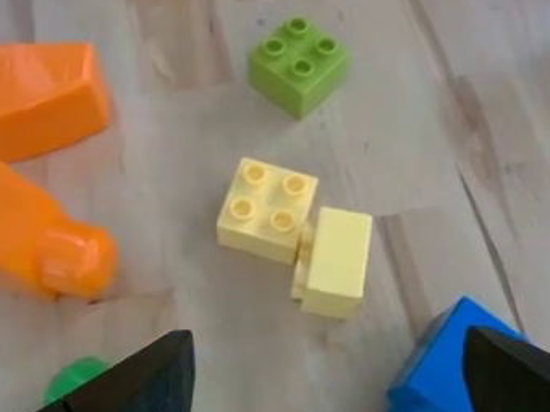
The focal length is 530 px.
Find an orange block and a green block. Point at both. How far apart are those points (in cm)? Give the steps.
Orange block: pixel (20, 96), depth ≈ 19.7 cm
Green block: pixel (300, 60), depth ≈ 22.2 cm
Difference across the image ≈ 10.8 cm
Depth difference = 22.2 - 19.7 = 2.5 cm
Total distance = √(difference across the image² + depth difference²) = √(10.8² + 2.5²) = 11.1 cm
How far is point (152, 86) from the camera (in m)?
0.240
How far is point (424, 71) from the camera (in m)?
0.253
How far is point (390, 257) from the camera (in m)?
0.219
